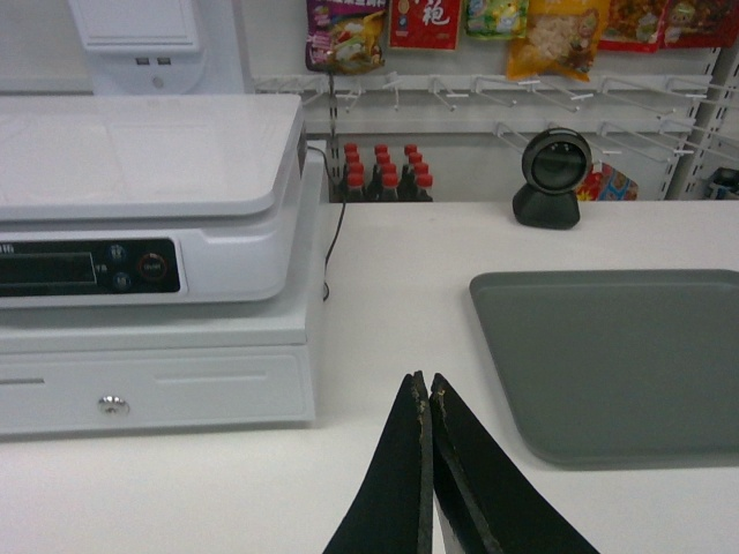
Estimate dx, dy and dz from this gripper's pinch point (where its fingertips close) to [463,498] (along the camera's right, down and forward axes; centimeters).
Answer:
(0.5, 1.1, -2.6)

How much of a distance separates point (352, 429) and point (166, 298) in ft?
0.564

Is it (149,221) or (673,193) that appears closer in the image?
(149,221)

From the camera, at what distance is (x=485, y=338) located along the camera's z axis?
0.470 m

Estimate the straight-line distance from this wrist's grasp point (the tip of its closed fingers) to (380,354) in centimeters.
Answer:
35.0

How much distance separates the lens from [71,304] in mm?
290

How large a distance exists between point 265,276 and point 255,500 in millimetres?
155

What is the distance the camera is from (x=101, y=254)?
27.7 cm

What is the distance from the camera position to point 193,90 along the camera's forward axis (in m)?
0.568

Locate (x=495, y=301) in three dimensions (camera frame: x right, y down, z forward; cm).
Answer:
(12.9, 1.6, 51.8)

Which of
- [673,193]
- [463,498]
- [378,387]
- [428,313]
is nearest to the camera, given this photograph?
[463,498]

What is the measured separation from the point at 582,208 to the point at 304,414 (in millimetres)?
581

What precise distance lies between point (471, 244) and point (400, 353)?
24.7cm

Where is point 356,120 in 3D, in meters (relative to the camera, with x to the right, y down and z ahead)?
(-0.052, -0.384, 1.078)

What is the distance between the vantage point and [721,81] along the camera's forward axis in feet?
3.591

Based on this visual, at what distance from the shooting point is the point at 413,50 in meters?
1.003

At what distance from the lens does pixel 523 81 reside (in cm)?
103.9

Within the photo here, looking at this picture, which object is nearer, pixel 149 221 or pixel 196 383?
pixel 149 221

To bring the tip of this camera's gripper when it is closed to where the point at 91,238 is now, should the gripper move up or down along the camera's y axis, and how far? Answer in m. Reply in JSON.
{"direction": "up", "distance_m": 0.051}

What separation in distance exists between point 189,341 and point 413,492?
0.274 m

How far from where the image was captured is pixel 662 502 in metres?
0.325

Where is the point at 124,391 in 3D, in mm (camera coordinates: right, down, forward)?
(-179, 74, 330)

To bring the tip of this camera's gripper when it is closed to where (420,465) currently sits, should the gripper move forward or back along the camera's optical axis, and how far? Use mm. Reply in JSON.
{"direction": "back", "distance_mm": 25}

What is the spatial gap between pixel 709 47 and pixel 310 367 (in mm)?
1217

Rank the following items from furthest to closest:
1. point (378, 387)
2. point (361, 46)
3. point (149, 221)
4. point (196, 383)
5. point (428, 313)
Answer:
point (361, 46) > point (428, 313) > point (378, 387) > point (196, 383) > point (149, 221)

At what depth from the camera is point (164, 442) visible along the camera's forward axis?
35.7cm
